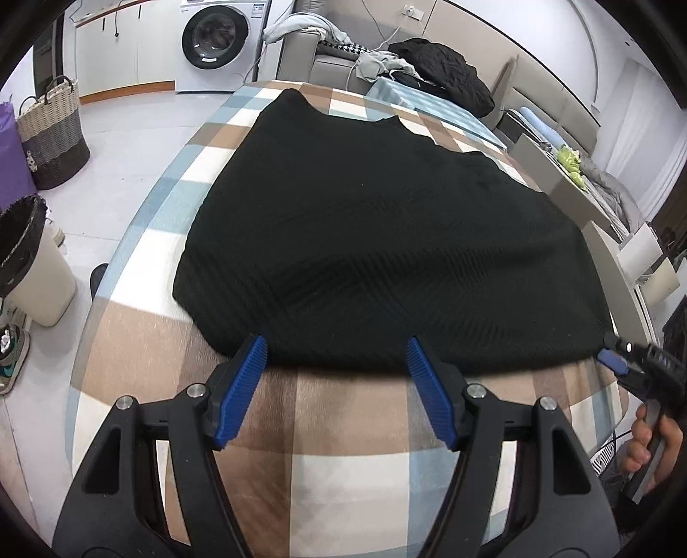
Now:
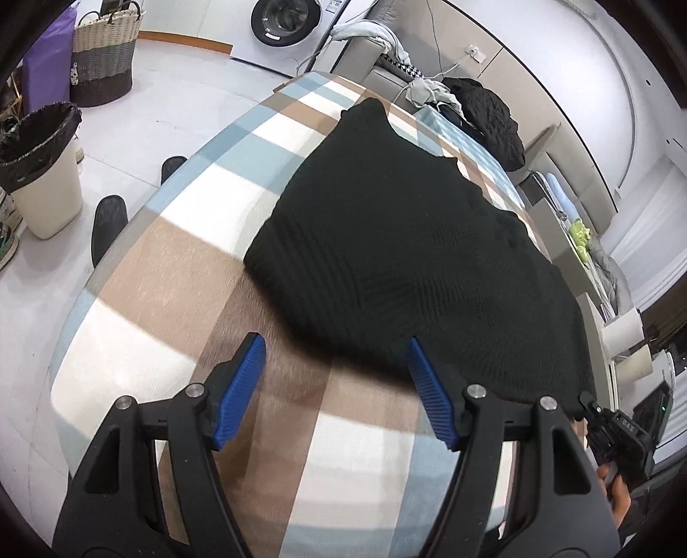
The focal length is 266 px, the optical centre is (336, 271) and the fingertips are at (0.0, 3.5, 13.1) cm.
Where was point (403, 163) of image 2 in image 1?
[333, 143]
